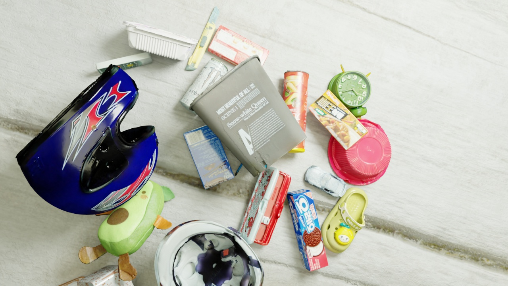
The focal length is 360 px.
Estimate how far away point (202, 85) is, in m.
0.924
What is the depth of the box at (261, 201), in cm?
93.8
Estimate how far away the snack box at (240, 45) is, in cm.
99.1
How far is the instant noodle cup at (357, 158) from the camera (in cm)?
101.2
